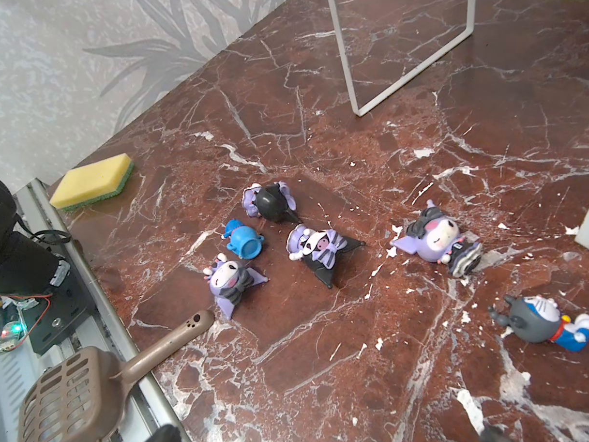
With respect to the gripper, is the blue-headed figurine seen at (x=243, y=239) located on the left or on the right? The lateral correction needed for the blue-headed figurine seen at (x=243, y=239) is to the left.
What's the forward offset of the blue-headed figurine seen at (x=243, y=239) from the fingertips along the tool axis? Looking down the gripper's axis, the fingertips are behind the blue-headed figurine seen at (x=243, y=239) by 23.8 centimetres.
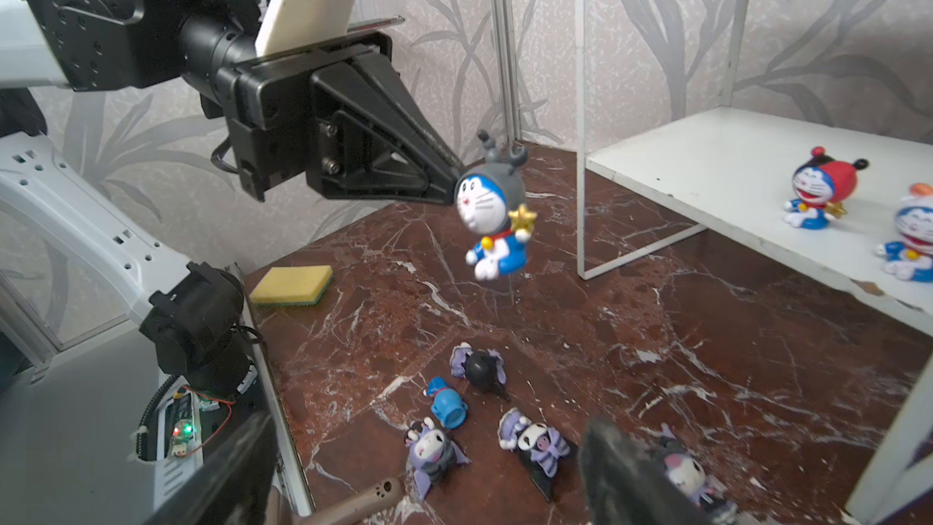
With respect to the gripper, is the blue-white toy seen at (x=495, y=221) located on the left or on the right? The lateral correction needed for the blue-white toy seen at (x=495, y=221) is to the right.
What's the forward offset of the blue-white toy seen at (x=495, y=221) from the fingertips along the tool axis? Looking down the gripper's axis, the fingertips are behind the blue-white toy seen at (x=495, y=221) by 6.9 centimetres.
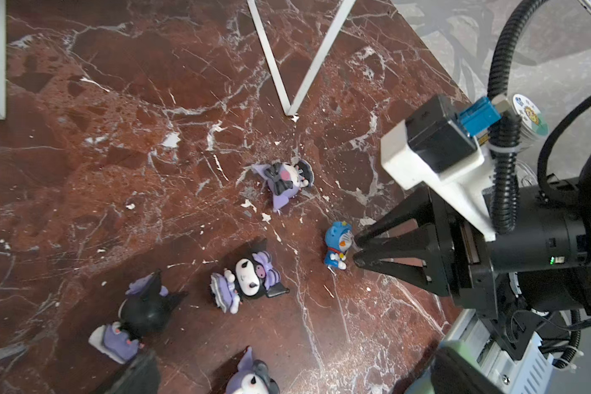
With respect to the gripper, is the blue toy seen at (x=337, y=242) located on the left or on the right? The lateral correction needed for the blue toy seen at (x=337, y=242) is to the right.
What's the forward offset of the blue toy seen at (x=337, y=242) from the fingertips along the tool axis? Looking down the gripper's axis, the fingertips are behind the blue toy seen at (x=337, y=242) by 19.6 centimetres.
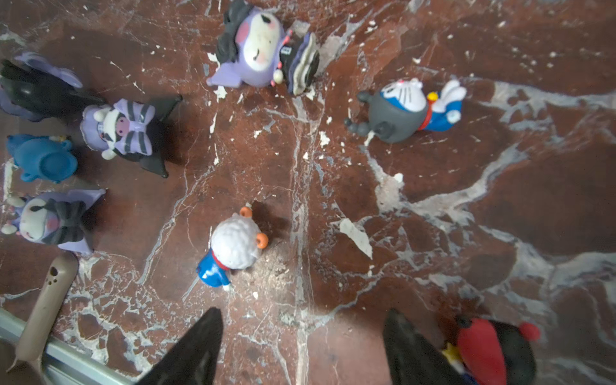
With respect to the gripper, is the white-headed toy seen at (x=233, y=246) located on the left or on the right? The lateral correction needed for the white-headed toy seen at (x=233, y=246) is to the left.
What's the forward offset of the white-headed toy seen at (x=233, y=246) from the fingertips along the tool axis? Looking down the gripper's axis, the fingertips are behind the white-headed toy seen at (x=233, y=246) by 3.8 centimetres.
